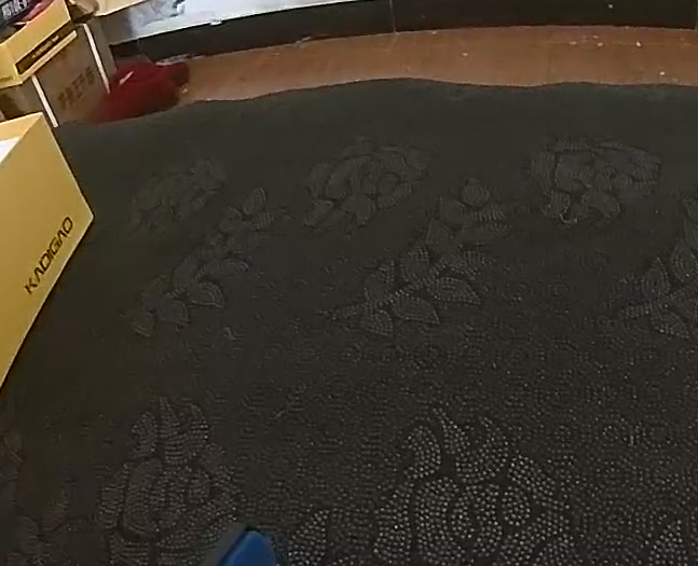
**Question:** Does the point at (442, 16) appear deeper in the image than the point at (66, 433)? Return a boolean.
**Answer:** true

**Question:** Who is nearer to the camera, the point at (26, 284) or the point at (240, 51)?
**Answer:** the point at (26, 284)

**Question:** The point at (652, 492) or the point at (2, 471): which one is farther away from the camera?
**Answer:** the point at (2, 471)

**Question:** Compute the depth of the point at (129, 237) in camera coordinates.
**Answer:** ~50.7cm

